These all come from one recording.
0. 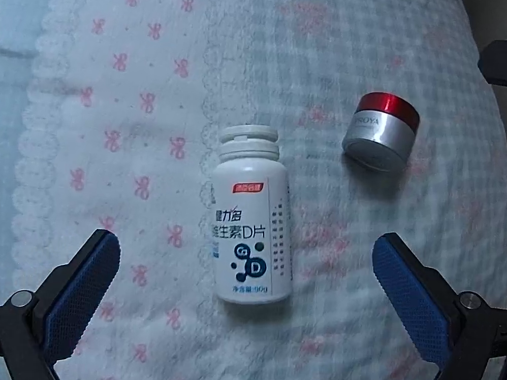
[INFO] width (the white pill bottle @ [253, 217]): 4.3cm
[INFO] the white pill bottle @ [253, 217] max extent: 10.1cm
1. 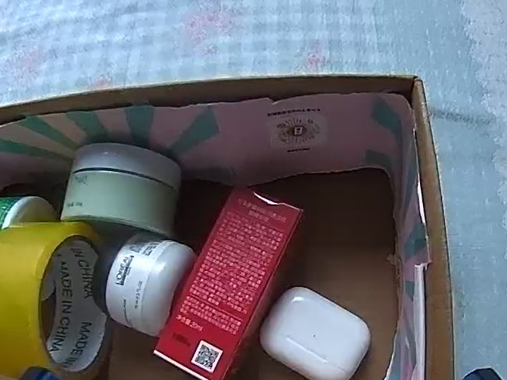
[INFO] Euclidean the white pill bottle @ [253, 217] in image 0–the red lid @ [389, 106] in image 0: 12.0cm
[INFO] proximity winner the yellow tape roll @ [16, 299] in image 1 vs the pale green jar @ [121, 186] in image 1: The yellow tape roll
